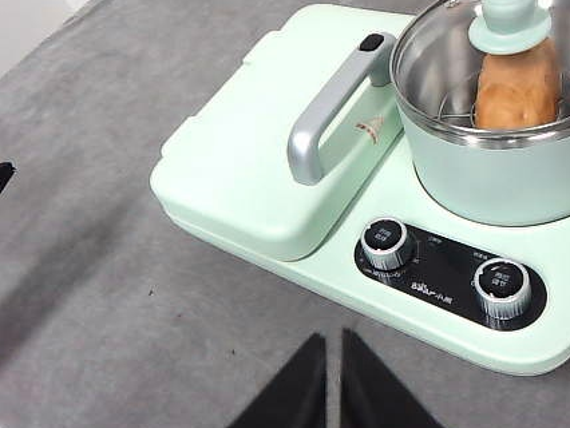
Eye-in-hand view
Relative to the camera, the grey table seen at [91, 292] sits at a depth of 57.0 cm.
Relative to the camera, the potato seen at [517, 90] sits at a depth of 36.5 cm.
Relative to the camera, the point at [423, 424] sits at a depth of 8.5 cm.
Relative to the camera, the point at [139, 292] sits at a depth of 55.0 cm.
